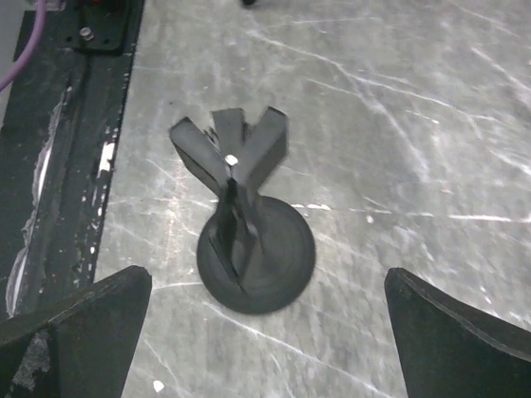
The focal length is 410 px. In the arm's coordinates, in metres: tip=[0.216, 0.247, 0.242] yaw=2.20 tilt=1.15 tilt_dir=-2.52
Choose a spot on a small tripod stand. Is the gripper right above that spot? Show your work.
Small tripod stand: pixel (256, 284)
Spot straight below the gripper: (272, 317)
Error right in the image ≈ -0.013 m
Error up in the image ≈ 0.028 m
Image right, in the arm's axes = (cos(yaw), sin(yaw)) = (cos(2.20), sin(2.20)) = (-0.589, 0.808)
Image up, in the arm's axes = (-sin(yaw), cos(yaw)) = (-0.808, -0.589)
Move = error right × image right + error up × image up = -0.013 × (-0.589, 0.808) + 0.028 × (-0.808, -0.589) = (-0.015, -0.027) m
Target = tip + move = (0.216, 0.247) + (-0.015, -0.027) = (0.201, 0.220) m
Length of the move = √((-0.015)² + (-0.027)²) = 0.031 m
Lined up (within 0.02 m)? 0.031 ≥ 0.02, so no
